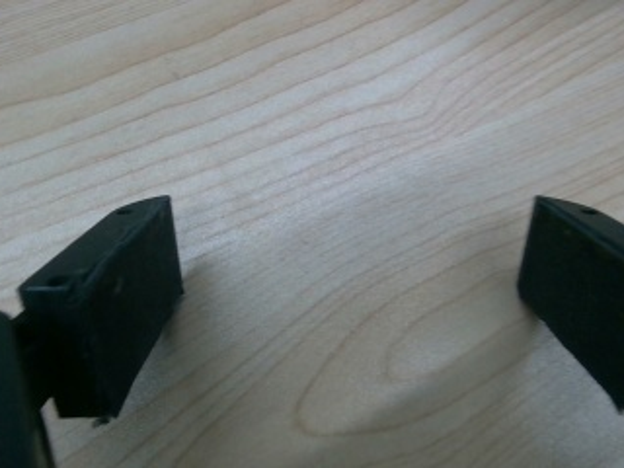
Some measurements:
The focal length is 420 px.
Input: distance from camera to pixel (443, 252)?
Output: Approx. 10.3 cm.
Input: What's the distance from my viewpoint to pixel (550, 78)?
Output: Approx. 12.6 cm.
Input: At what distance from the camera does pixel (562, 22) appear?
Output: Approx. 13.6 cm.
